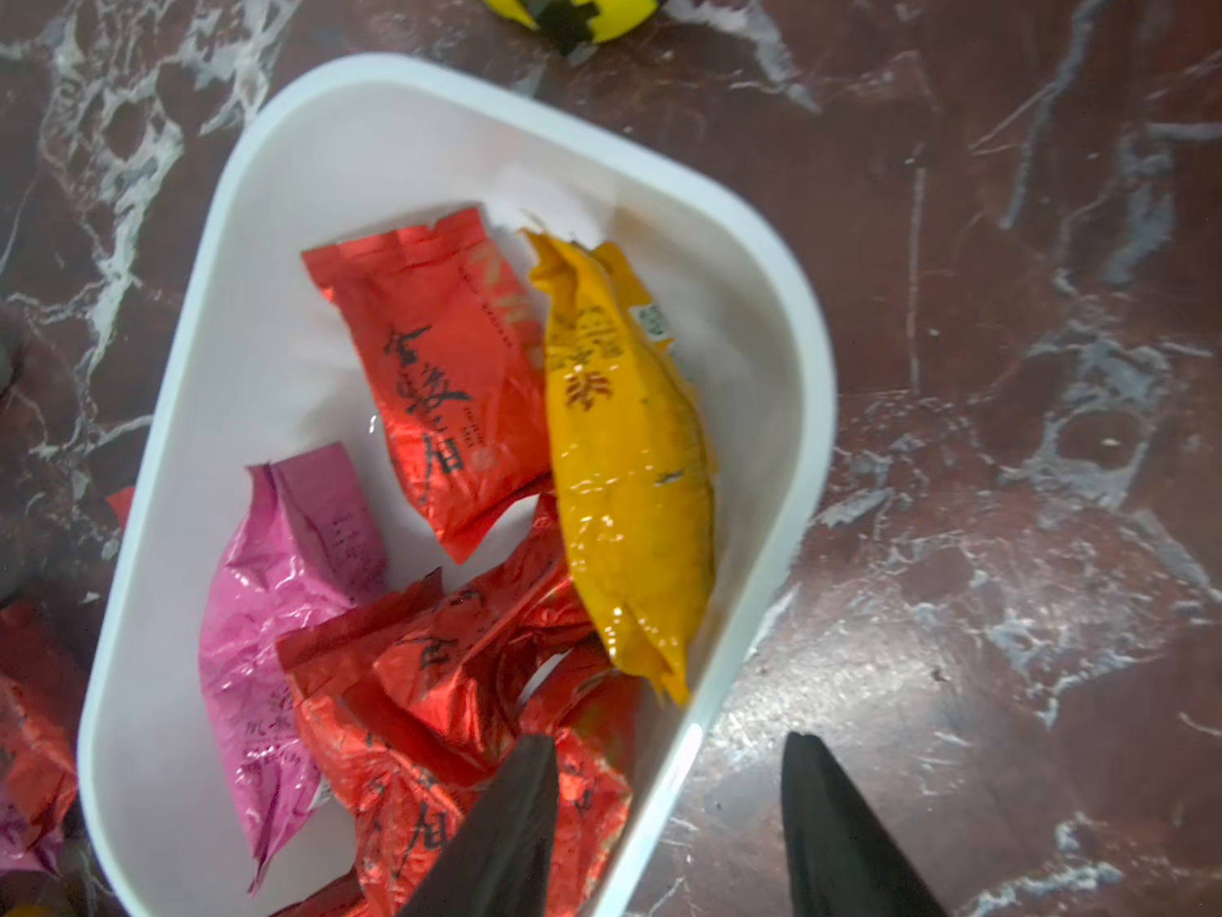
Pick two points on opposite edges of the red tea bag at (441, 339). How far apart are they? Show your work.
Real span ≈ 8.7 cm
Endpoints: (395, 230), (512, 502)
Span in the image = sqrt((512 - 395)^2 + (502 - 230)^2) = 296 px
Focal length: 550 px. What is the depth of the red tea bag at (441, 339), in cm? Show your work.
Depth = focal length * real span / span in the image = 550 * 8.7 / 296 = 16.2 cm
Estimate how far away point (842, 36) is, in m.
0.163
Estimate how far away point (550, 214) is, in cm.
17.9
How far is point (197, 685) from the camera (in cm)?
18.0
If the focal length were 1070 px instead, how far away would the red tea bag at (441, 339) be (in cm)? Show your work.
Depth = focal length * real span / span in the image = 1070 * 8.7 / 296 = 31.4 cm
